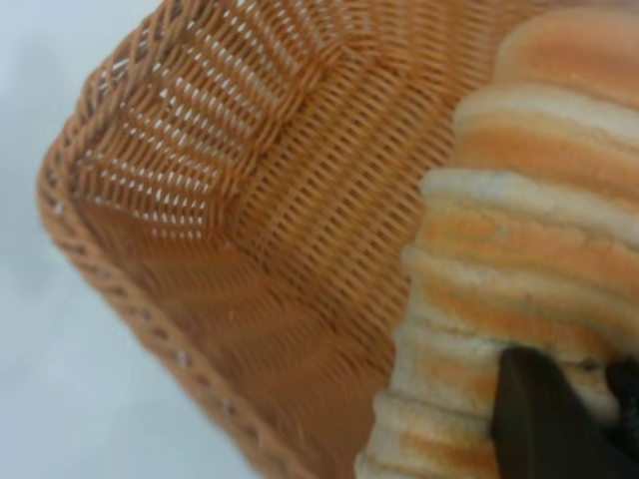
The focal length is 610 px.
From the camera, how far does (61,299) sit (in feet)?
1.19

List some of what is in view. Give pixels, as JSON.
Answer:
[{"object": "striped bread", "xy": [528, 250]}]

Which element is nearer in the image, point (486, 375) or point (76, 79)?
point (486, 375)

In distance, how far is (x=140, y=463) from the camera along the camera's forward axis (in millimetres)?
317

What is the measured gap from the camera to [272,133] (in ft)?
1.10

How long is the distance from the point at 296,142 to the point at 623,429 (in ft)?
0.82

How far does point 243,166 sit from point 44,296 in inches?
5.80

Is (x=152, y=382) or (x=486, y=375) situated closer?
(x=486, y=375)

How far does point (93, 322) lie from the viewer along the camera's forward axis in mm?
351

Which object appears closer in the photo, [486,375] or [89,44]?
[486,375]

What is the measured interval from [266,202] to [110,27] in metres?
0.17

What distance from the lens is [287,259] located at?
31.7 cm

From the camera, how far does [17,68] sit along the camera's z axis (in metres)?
0.42

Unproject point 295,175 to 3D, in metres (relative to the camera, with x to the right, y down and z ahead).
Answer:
(-0.010, -0.038, 0.327)

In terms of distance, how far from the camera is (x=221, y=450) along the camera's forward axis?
30.6 centimetres

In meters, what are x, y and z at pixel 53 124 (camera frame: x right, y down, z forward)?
(-0.169, -0.078, 0.398)

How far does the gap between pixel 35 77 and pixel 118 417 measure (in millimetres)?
238

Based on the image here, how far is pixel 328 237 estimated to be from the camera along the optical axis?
31.1cm
